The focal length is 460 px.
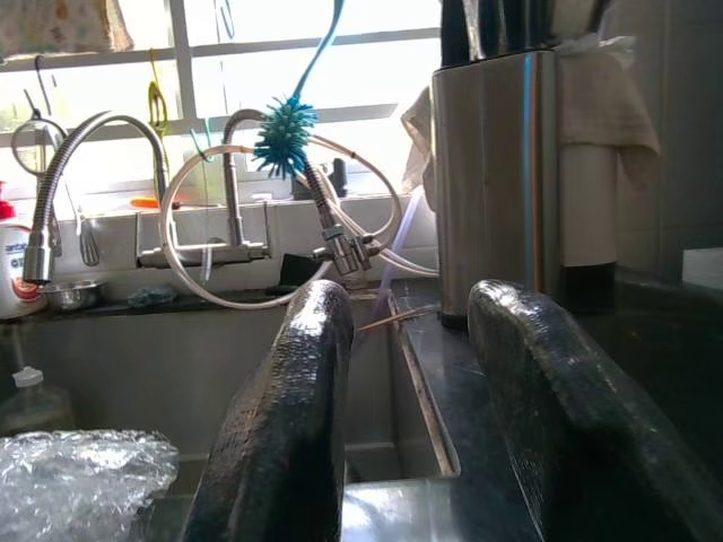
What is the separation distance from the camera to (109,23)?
0.643m

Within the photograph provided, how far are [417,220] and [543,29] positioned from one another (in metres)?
0.295

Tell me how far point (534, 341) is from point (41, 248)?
51.4cm

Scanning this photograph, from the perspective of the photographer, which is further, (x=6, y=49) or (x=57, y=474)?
(x=6, y=49)

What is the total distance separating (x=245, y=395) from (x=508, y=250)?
0.368 meters

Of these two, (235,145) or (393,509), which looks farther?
(235,145)

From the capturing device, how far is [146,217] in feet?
2.135

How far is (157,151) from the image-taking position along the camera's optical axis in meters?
0.620

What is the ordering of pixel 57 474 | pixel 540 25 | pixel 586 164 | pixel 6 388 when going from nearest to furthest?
pixel 57 474, pixel 540 25, pixel 586 164, pixel 6 388

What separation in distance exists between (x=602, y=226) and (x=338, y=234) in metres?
0.313

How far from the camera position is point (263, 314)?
63.6 cm

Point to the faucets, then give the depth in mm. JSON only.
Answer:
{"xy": [234, 212], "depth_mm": 626}

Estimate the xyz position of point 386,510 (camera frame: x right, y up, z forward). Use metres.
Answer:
(0.011, -0.101, 0.183)

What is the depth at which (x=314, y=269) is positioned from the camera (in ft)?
2.145

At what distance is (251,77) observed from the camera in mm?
663

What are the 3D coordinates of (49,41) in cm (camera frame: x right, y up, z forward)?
(-44.8, 32.2, 64.8)

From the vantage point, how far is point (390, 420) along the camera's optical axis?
0.625m

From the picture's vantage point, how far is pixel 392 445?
0.605 m
